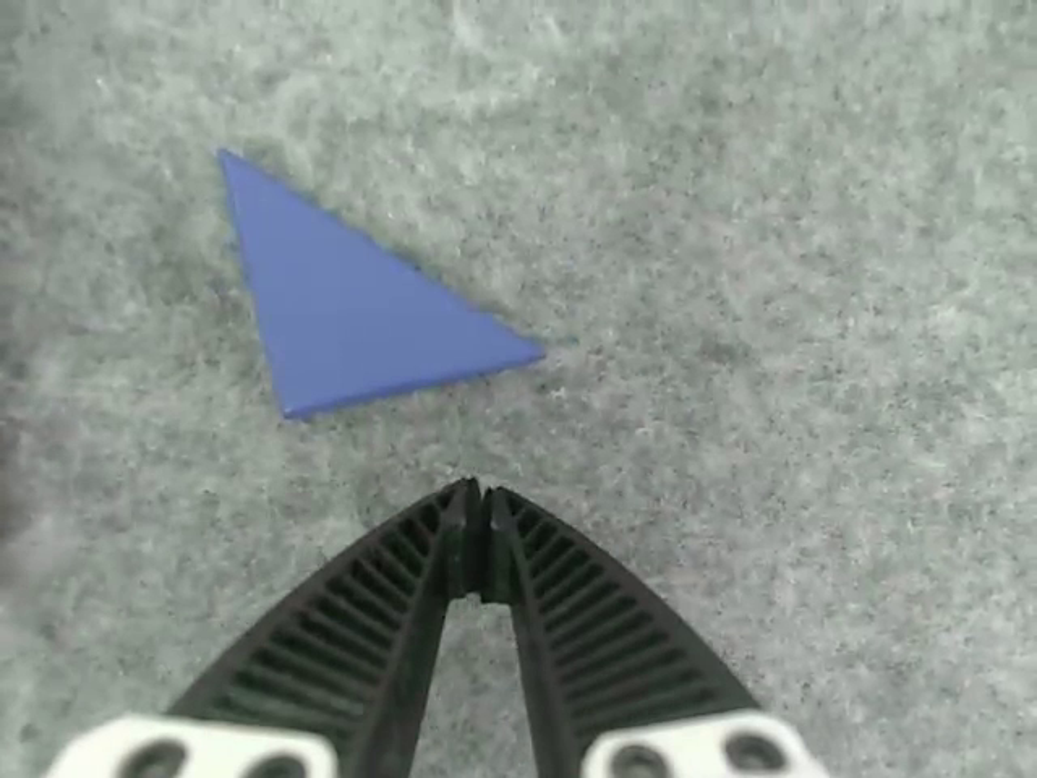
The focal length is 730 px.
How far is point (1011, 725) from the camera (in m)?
0.151
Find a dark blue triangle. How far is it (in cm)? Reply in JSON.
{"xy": [358, 328], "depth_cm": 12.6}
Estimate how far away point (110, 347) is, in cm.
12.9
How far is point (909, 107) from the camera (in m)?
0.158
